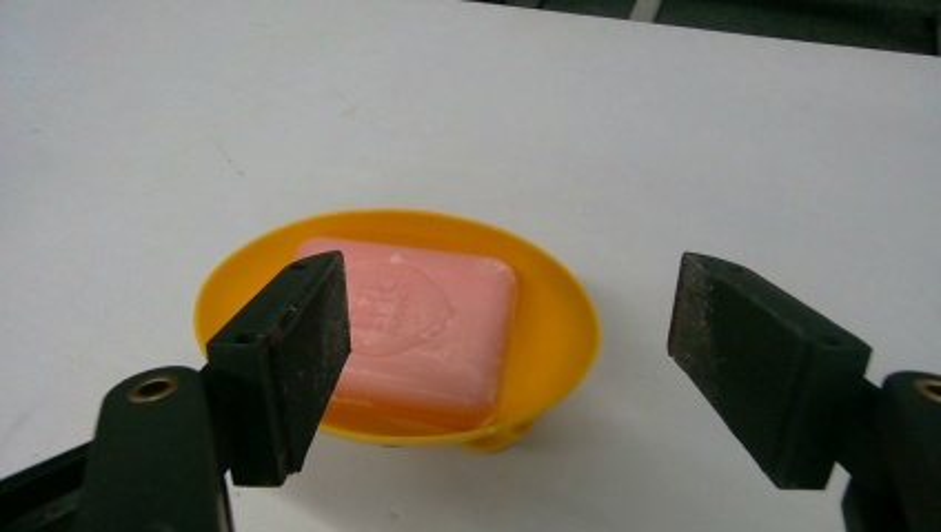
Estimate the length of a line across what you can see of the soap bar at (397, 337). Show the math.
True span ≈ 5.2 cm
Edge pixels: (388, 414), (409, 249)
Span in pixels = √((409 − 388)² + (414 − 249)²) = 166 px
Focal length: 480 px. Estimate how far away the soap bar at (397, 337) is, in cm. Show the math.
Depth = focal length × true span / span in pixels = 480 × 5.2 / 166 = 15.0 cm
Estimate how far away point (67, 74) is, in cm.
33.3
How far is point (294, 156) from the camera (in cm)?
26.7
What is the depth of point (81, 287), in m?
0.235
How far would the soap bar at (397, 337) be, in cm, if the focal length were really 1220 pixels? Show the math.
Depth = focal length × true span / span in pixels = 1220 × 5.2 / 166 = 38.2 cm
